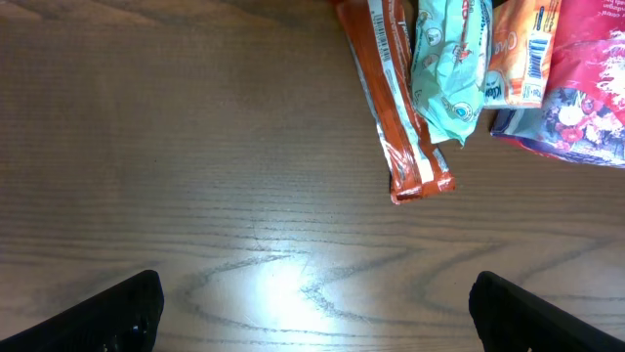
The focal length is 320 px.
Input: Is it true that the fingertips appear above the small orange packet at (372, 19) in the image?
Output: no
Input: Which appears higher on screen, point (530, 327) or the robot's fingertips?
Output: the robot's fingertips
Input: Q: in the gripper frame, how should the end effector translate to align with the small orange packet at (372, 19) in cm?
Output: right by 4.0 cm and up by 7.4 cm
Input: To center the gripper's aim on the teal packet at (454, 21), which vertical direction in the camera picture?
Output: up
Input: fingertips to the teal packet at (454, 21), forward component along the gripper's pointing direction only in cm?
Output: 15.9 cm
